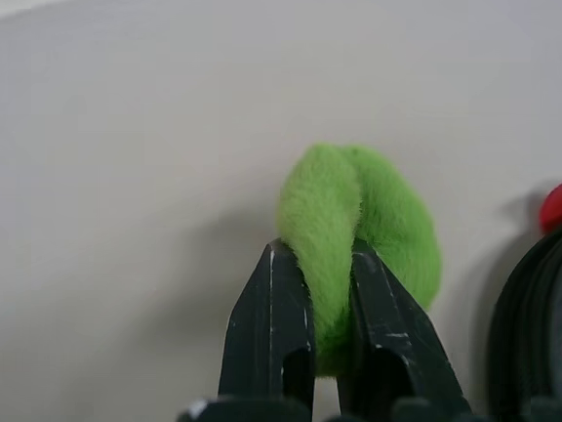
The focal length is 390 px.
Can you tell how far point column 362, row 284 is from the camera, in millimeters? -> Depth: 70 millimeters.
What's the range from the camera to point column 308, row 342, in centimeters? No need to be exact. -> It's roughly 6 centimeters from the lens.
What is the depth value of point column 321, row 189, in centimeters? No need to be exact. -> That's 8 centimeters.
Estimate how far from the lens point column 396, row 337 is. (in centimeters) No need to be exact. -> I'd say 6 centimeters.
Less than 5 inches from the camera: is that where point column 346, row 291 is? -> yep
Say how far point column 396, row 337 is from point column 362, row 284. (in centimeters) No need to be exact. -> It comes to 1 centimeter.
